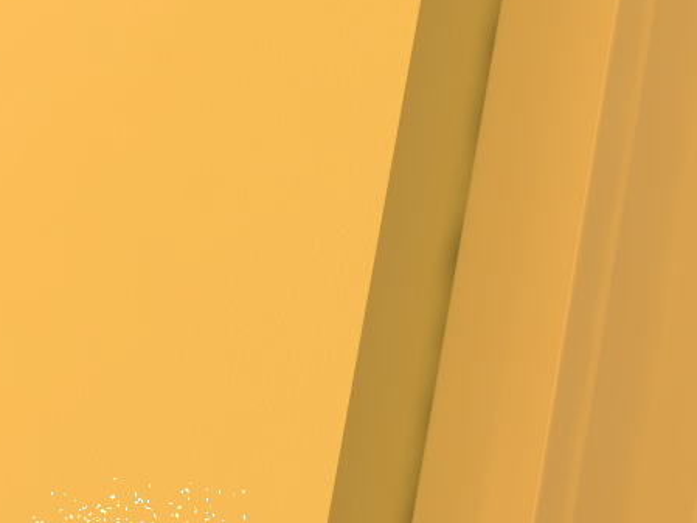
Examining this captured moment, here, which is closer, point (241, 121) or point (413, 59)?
point (413, 59)

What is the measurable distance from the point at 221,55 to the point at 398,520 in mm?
255

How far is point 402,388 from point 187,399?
0.11 metres

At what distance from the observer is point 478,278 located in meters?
0.66

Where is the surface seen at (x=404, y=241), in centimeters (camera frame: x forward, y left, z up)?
(65, -3, 1)

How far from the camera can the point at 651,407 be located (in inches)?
27.1

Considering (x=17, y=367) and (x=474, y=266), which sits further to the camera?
(x=17, y=367)

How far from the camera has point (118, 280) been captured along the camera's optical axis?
0.74 metres

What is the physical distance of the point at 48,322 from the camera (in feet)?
2.54

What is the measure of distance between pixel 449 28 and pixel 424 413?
187 millimetres

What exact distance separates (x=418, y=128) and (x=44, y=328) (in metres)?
0.26

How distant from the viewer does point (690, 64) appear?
69 cm

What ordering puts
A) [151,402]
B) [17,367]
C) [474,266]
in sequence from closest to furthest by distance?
[474,266], [151,402], [17,367]

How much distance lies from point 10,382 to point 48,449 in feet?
0.17

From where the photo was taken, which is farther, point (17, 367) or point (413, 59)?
point (17, 367)

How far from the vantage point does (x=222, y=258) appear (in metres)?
0.70

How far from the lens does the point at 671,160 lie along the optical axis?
2.24 feet

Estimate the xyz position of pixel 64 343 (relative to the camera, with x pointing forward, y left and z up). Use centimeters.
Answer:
(76, 15, -4)

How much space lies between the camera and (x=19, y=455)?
772 millimetres

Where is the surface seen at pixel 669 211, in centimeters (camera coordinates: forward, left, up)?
(69, -16, 3)

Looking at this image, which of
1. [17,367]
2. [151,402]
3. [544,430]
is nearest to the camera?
[544,430]

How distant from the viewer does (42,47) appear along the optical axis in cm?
82

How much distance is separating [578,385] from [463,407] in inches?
2.2
